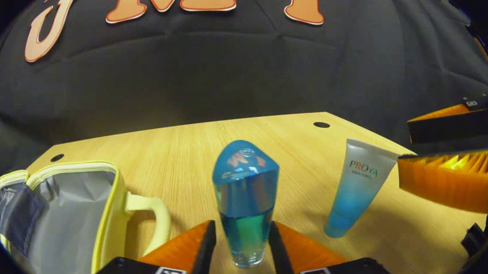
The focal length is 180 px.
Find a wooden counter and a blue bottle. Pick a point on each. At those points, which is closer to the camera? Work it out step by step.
Wooden counter: at (277, 143), depth: about 44.4 cm
Blue bottle: at (245, 203), depth: about 9.6 cm
Depths: 9.6 < 44.4
Answer: blue bottle
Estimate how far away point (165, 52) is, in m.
0.42
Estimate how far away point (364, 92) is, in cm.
71.7
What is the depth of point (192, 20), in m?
0.39
